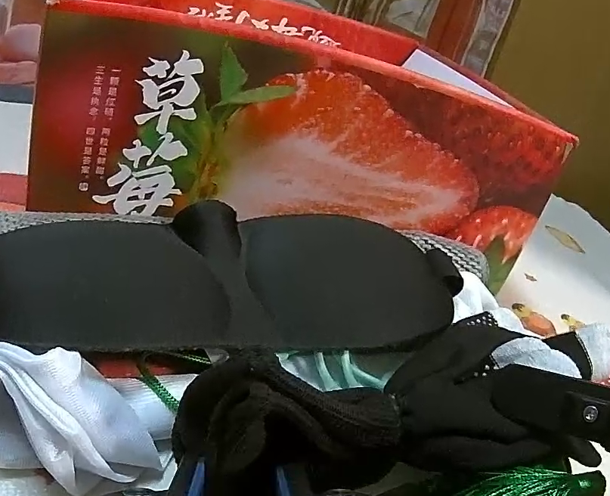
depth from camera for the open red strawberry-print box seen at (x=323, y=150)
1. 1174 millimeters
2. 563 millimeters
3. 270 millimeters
3
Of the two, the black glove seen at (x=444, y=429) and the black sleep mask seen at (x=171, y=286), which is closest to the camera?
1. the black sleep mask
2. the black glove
2
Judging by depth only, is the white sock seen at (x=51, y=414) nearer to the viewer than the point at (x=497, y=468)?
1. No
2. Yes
2
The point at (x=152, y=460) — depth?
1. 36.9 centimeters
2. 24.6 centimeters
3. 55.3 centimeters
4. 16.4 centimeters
4
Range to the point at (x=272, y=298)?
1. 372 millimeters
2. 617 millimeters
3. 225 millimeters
3
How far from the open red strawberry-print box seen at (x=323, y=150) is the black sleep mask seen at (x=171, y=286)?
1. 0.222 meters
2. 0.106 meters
2
